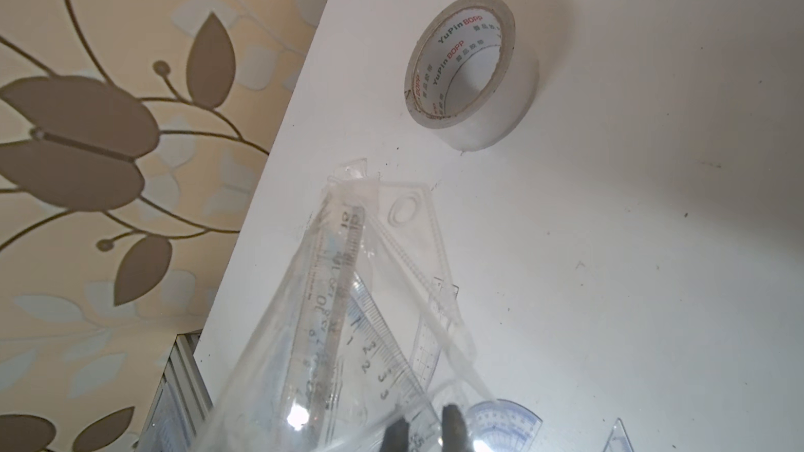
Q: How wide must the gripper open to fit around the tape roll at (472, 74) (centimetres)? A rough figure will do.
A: Probably around 10 centimetres.
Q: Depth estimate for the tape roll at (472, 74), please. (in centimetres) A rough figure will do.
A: It's 30 centimetres away.
